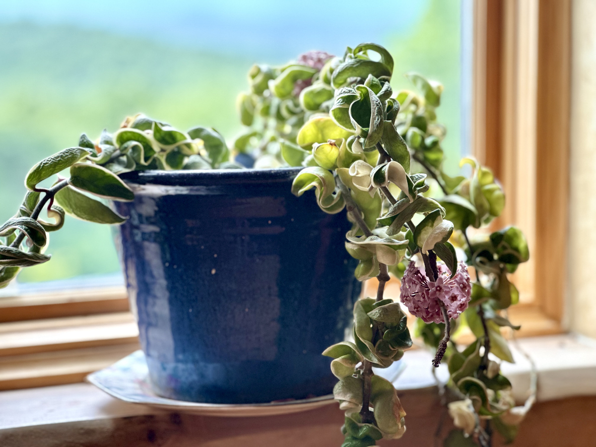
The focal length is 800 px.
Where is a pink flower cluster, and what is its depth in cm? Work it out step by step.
Position in the image: (436, 293)
Opposite edges: (401, 293), (471, 291)
Size in pixels = √((471 − 401)² + (293 − 291)²) = 70 px
Actual size ≈ 4.5 cm
Depth = focal length × actual size / size in pixels = 800 × 4.5 / 70 = 51.4 cm
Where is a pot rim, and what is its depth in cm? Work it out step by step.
Position in the image: (208, 176)
Opposite edges: (121, 178), (302, 169)
Size in pixels = √((302 − 121)² + (178 − 169)²) = 181 px
Actual size ≈ 13.1 cm
Depth = focal length × actual size / size in pixels = 800 × 13.1 / 181 = 57.9 cm
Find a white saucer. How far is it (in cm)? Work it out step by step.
Position in the image: (140, 391)
Opposite edges: (87, 377), (332, 402)
Size in pixels = √((332 − 87)² + (402 − 377)²) = 246 px
Actual size ≈ 20.1 cm
Depth = focal length × actual size / size in pixels = 800 × 20.1 / 246 = 65.4 cm
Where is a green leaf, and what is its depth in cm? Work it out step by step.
Position in the image: (85, 207)
Opposite edges: (56, 194), (121, 222)
Size in pixels = √((121 − 56)² + (222 − 194)²) = 71 px
Actual size ≈ 5.2 cm
Depth = focal length × actual size / size in pixels = 800 × 5.2 / 71 = 58.6 cm
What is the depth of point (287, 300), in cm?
61.6
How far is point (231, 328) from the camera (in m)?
0.617
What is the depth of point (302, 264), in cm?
61.3
